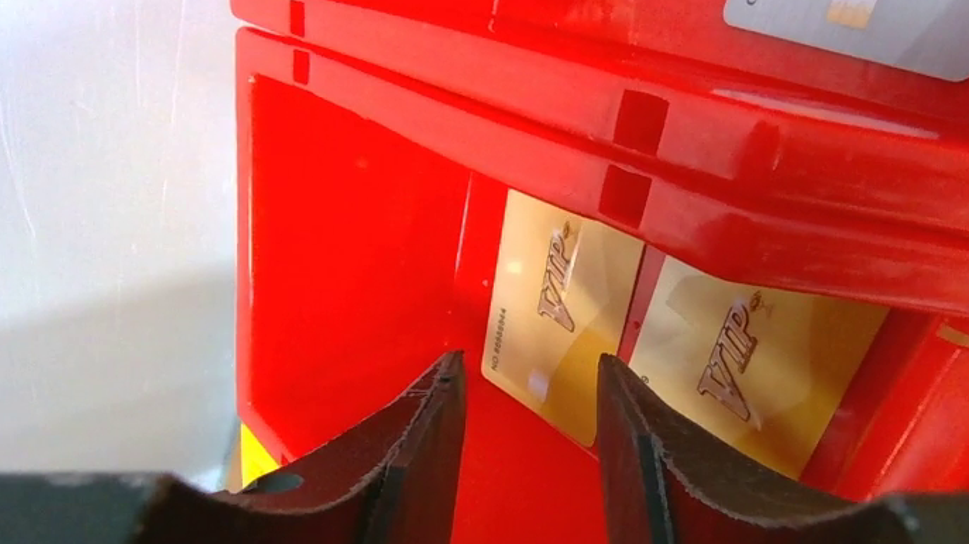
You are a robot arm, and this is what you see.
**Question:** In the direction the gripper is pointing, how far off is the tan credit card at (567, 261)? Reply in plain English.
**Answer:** Still 1.7 inches.

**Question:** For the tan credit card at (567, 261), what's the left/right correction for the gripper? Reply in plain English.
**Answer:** 0.4 inches to the right, approximately.

